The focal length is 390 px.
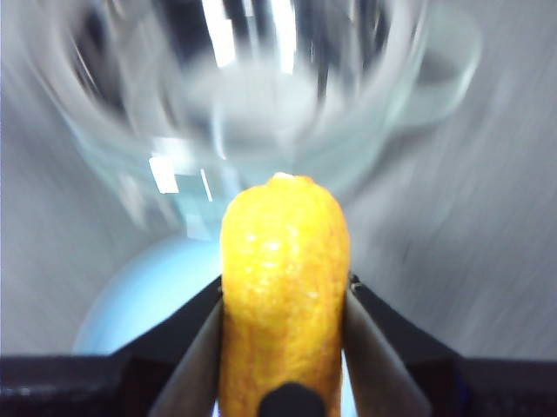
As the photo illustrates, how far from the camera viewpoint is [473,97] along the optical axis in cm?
35.9

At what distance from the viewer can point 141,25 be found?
0.315 m

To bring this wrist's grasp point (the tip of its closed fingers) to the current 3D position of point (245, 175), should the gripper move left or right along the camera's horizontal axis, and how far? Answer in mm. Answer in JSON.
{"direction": "left", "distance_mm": 22}

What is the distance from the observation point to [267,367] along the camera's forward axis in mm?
95

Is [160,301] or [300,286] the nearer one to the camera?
[300,286]

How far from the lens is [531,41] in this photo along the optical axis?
0.381 meters

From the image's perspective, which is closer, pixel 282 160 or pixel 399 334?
pixel 399 334

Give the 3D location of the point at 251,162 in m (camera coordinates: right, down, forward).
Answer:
(-0.018, -0.024, 0.207)

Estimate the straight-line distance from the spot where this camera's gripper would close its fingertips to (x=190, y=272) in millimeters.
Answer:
179

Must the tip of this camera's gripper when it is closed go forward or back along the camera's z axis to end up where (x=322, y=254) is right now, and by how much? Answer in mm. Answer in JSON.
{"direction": "back", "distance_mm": 31}

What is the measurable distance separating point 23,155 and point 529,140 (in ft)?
1.455

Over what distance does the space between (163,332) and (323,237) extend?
0.150 feet

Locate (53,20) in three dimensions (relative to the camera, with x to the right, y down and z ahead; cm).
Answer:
(-14.0, -11.4, 23.7)

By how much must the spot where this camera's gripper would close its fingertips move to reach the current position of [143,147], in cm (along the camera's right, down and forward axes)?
(-7.3, -5.7, 6.9)

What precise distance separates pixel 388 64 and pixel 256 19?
0.182 meters

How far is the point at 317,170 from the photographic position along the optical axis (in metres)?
0.243

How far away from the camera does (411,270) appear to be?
0.302m

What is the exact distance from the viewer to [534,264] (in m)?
0.301

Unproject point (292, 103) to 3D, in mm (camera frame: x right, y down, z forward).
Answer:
(6, -90, 339)

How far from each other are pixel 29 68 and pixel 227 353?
427 mm

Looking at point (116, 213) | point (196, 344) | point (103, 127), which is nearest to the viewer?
point (196, 344)

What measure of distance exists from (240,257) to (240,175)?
11.6cm

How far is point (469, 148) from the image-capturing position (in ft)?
1.115

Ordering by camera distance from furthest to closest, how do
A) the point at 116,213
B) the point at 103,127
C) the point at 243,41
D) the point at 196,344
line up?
1. the point at 243,41
2. the point at 116,213
3. the point at 103,127
4. the point at 196,344

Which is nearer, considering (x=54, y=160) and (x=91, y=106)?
(x=91, y=106)

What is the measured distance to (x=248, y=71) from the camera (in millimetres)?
346

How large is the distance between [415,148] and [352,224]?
9.1cm
